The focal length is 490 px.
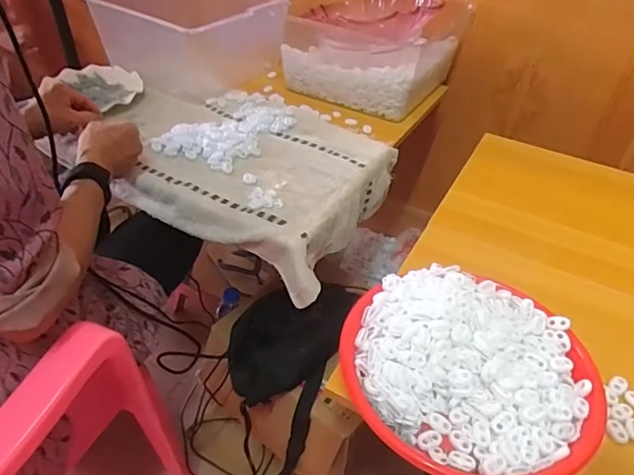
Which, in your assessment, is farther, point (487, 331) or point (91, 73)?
point (91, 73)

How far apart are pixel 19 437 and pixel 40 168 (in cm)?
24.4

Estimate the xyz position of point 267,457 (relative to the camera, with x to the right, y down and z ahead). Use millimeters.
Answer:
(-92, 411, 893)

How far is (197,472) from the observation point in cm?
86.3

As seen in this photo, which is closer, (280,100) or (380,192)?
(380,192)

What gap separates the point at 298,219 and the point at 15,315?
34.6 cm

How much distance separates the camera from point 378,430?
42.7 cm

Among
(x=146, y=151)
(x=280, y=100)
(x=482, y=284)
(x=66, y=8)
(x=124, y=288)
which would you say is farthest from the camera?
(x=66, y=8)

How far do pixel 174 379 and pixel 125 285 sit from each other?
16.21 inches

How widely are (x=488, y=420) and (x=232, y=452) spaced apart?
0.592 m

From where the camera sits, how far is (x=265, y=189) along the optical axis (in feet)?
2.259

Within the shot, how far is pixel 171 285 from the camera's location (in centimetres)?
77.7

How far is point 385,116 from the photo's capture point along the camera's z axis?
854mm

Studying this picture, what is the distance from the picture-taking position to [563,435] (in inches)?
16.92

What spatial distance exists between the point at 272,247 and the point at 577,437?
0.385 meters

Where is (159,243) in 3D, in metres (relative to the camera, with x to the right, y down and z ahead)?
(-0.245, 0.009, 0.749)

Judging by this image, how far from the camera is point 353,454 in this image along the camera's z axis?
874mm

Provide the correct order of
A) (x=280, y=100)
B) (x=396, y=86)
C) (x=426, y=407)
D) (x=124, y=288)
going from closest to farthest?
1. (x=426, y=407)
2. (x=124, y=288)
3. (x=396, y=86)
4. (x=280, y=100)

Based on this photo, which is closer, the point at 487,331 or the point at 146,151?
the point at 487,331

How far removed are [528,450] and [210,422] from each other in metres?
0.684

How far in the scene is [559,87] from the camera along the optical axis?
933 millimetres

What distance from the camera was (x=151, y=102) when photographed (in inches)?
33.08

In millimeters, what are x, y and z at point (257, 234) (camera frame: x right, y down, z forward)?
(-78, -4, 637)
